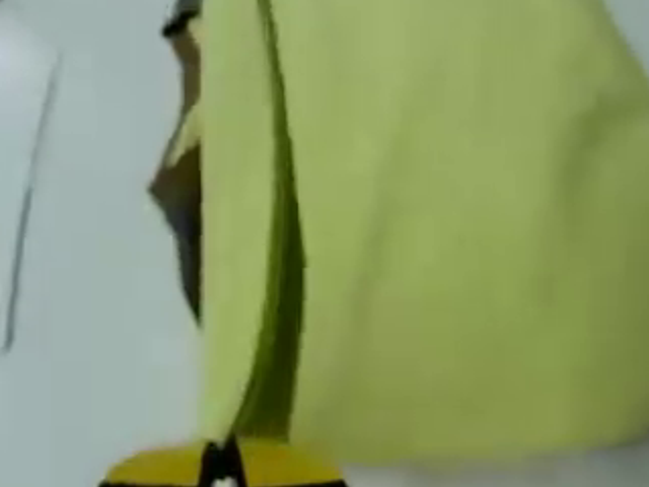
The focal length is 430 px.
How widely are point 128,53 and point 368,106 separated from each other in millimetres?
199

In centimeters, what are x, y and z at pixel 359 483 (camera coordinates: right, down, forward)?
(1.6, 7.8, 12.7)

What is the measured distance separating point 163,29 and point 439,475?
0.27 metres

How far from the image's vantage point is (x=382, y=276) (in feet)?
0.44

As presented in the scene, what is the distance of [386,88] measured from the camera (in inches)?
6.18

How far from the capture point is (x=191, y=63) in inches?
8.48

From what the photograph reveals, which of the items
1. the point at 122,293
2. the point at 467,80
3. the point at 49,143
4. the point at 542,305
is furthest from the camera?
the point at 49,143

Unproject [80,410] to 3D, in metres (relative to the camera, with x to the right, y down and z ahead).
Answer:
(-0.123, 0.089, 0.186)

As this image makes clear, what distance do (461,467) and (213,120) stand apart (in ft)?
0.53

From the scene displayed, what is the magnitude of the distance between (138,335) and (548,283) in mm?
170

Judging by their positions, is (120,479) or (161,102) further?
(161,102)

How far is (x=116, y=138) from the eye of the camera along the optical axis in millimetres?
234

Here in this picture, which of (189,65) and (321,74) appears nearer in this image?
(321,74)

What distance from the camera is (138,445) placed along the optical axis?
165 mm

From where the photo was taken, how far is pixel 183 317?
17.5 cm

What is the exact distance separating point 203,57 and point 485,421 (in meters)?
0.19

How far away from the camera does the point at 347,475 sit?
0.13 metres

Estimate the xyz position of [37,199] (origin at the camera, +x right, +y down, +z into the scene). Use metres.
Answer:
(-0.206, -0.034, 0.263)

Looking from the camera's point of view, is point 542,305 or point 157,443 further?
point 157,443

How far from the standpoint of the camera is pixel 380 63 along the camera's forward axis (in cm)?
16.1

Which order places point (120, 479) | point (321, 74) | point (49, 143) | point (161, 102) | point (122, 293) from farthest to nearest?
1. point (49, 143)
2. point (161, 102)
3. point (122, 293)
4. point (321, 74)
5. point (120, 479)

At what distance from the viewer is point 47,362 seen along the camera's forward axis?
0.21 metres

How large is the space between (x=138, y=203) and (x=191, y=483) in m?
0.16
